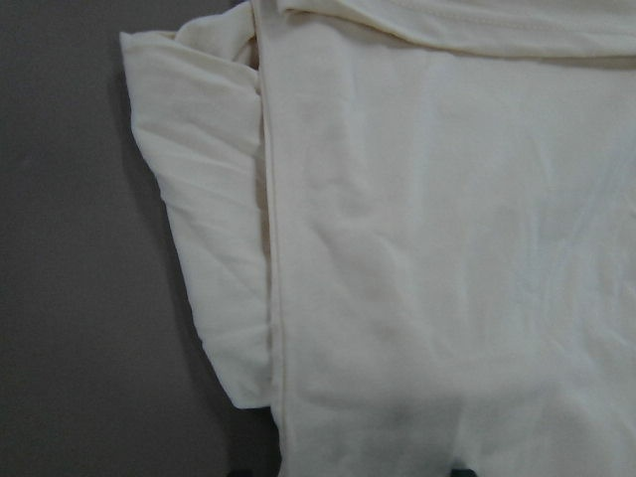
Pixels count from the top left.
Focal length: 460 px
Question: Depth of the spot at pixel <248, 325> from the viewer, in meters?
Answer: 0.158m.

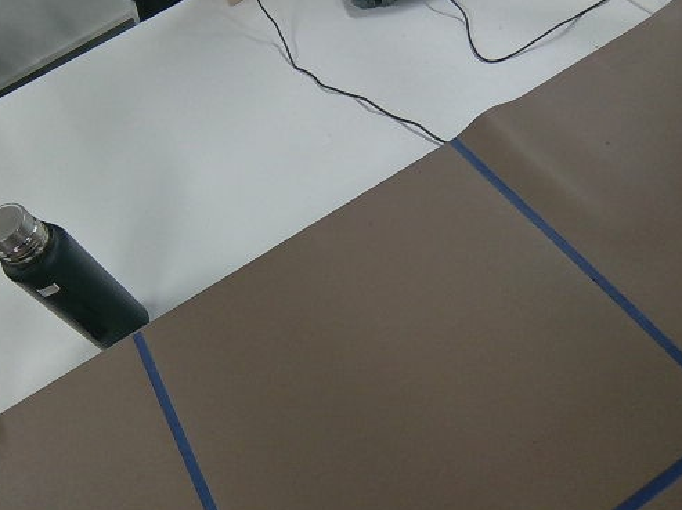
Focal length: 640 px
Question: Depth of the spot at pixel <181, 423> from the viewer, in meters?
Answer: 0.605m.

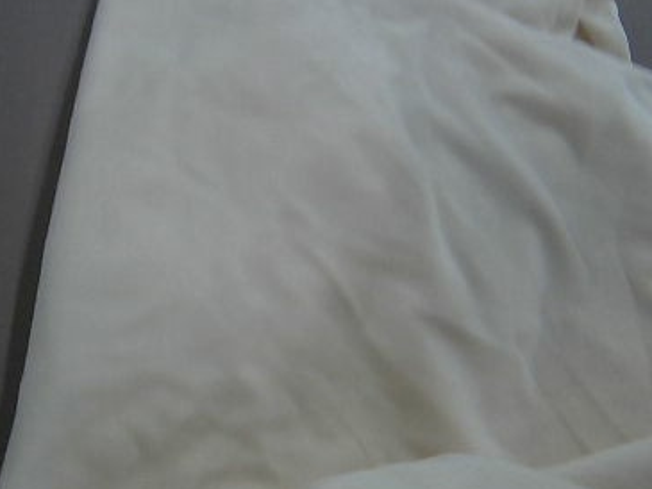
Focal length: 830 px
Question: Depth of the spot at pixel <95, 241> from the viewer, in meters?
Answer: 0.247m.

